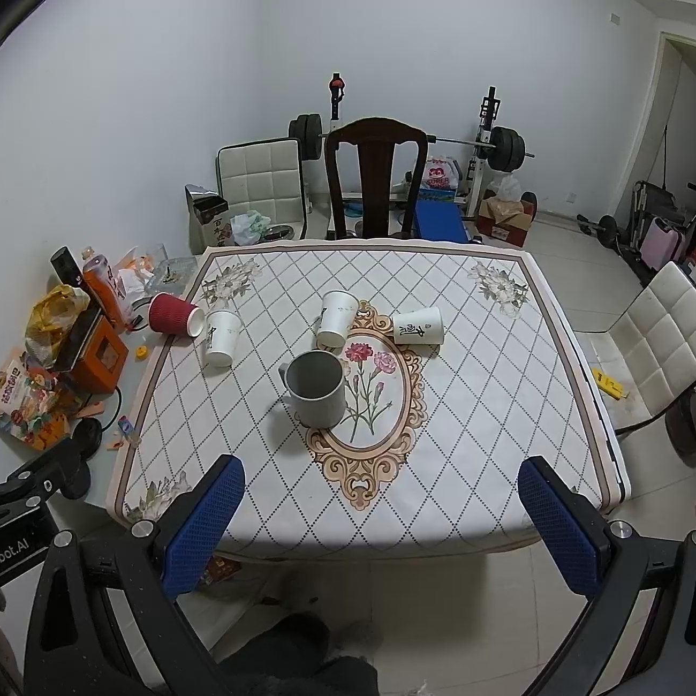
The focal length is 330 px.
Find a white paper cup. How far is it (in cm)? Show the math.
Pixel: (417, 325)
Opposite edges: (392, 328), (444, 326)
Span in pixels = √((444 - 392)² + (328 - 326)²) = 52 px
True span ≈ 9.0 cm
Distance from the camera = focal length × true span / span in pixels = 330 × 9.0 / 52 = 57.1 cm
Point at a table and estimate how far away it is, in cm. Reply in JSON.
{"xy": [490, 428], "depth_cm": 51.1}
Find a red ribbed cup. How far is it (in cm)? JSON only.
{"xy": [175, 316], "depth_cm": 55.4}
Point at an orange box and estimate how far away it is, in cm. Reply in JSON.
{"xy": [101, 355], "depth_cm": 47.9}
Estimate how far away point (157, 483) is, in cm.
42.0
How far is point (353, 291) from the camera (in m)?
0.689
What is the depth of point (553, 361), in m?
0.600
